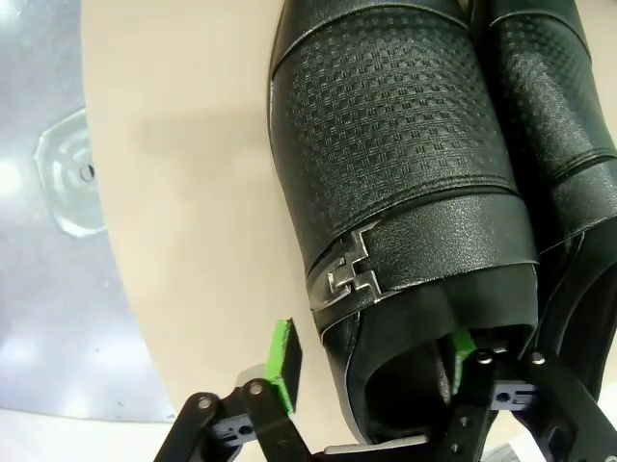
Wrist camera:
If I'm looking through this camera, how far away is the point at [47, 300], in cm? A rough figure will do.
approximately 111 cm
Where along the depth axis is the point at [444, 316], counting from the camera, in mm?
approximately 93 mm
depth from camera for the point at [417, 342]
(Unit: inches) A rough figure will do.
approximately 4 in
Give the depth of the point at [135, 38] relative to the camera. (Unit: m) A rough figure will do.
approximately 0.14 m
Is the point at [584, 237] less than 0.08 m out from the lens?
no
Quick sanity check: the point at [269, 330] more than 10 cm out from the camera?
yes
